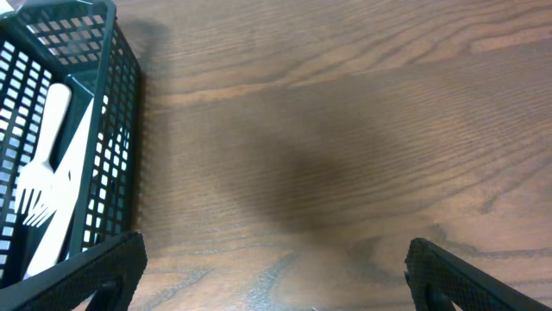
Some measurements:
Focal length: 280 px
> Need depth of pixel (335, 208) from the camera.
0.270 meters.
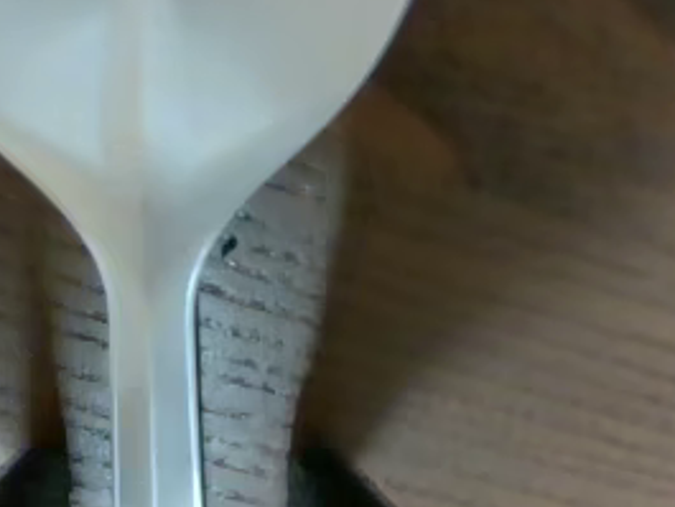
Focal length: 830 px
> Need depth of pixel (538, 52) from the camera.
0.074 meters.
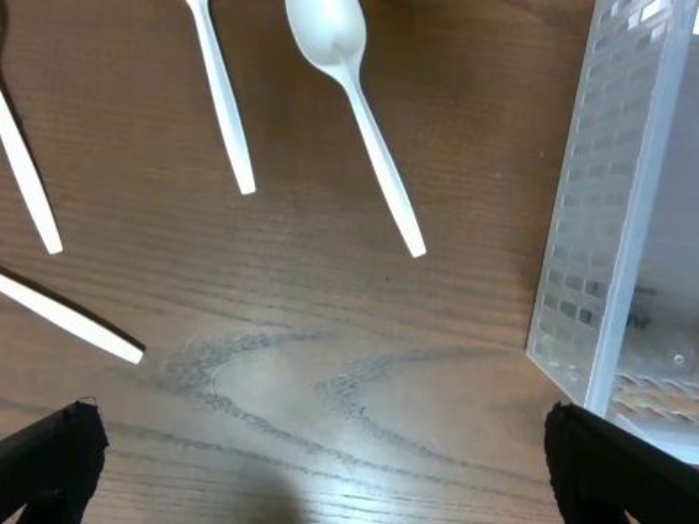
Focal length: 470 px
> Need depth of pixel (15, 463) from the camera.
0.067 meters.
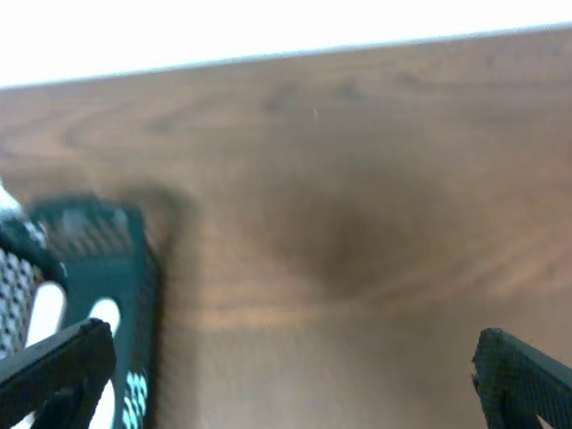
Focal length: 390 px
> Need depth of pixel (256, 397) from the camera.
0.315 meters.
